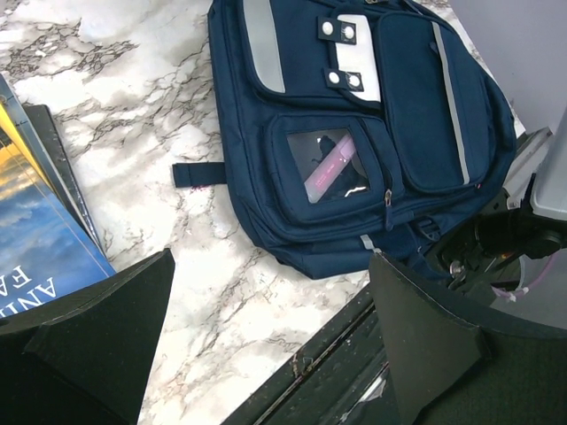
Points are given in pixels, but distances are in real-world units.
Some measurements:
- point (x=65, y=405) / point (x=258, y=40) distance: 13.7 inches
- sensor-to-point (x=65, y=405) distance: 3.1 inches
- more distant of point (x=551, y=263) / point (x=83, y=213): point (x=551, y=263)
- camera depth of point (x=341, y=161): 15.2 inches
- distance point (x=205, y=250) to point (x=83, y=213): 4.6 inches
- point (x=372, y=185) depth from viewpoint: 15.0 inches
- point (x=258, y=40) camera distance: 13.6 inches
